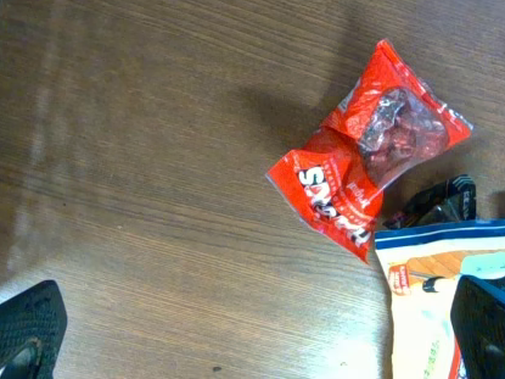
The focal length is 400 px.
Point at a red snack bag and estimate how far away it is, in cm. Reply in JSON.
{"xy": [391, 127], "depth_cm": 30.8}
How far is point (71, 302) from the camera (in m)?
0.360
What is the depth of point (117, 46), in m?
0.328
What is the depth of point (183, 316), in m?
0.364
